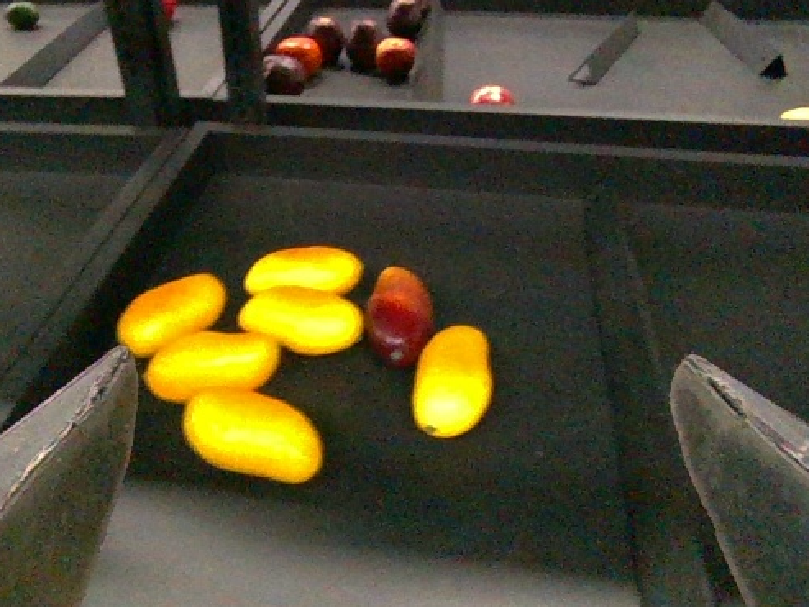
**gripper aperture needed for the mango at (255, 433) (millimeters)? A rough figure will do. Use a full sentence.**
The mango at (255, 433) is approximately 66 millimeters in width.

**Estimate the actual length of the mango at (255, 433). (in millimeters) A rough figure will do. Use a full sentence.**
The estimate for the length of the mango at (255, 433) is 119 millimeters.

